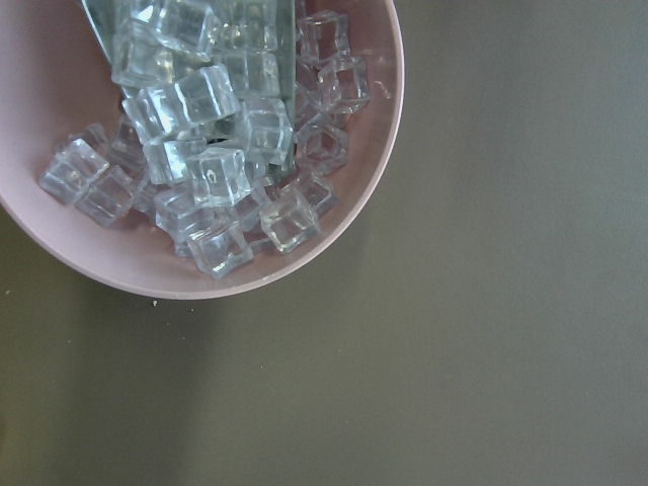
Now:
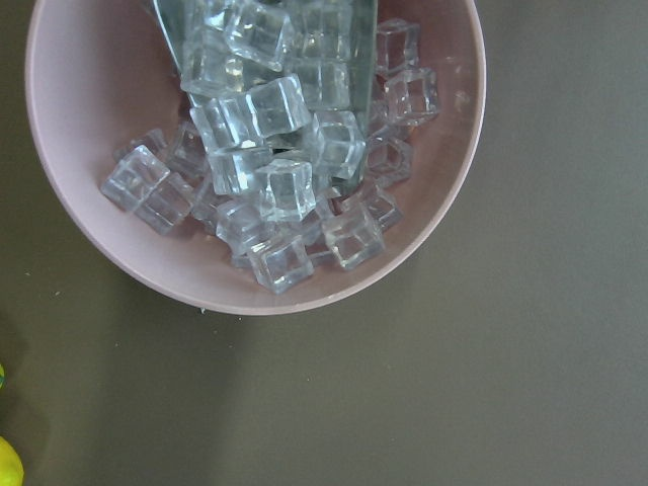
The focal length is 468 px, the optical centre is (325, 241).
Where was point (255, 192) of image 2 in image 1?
[190, 180]
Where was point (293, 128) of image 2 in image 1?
[220, 115]
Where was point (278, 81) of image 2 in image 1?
[203, 70]
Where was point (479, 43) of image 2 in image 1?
[395, 30]
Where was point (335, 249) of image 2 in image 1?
[272, 234]
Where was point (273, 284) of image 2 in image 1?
[213, 269]
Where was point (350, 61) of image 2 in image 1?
[278, 51]
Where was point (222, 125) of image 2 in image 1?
[152, 114]
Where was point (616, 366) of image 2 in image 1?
[556, 339]
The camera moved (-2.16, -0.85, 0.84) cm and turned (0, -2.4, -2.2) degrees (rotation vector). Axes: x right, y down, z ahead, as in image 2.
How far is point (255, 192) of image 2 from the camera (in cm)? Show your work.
In image 1: (190, 180)
Lens distortion: small
Without the rotation = (190, 180) rotated by (0, 2.4, 2.2) degrees = (213, 176)
Parallax in x = 213 - 255 = -42 px
Pixels from centre = 213 - 325 = -112 px
Depth = (focal length * move right - pixels from centre * move ahead) / parallax = (468 * (-2.16) - (-112) * 0.84) / (-42) = (-1010.88 - (-94.08)) / (-42) = -916.8 / (-42) = 21.8 cm
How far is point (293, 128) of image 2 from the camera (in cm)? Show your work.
In image 1: (220, 115)
Lens distortion: small
Without the rotation = (220, 115) rotated by (0, 2.4, 2.2) degrees = (245, 113)
Parallax in x = 245 - 293 = -48 px
Pixels from centre = 245 - 325 = -80 px
Depth = (focal length * move right - pixels from centre * move ahead) / parallax = (468 * (-2.16) - (-80) * 0.84) / (-48) = (-1010.88 - (-67.2)) / (-48) = -943.68 / (-48) = 19.7 cm
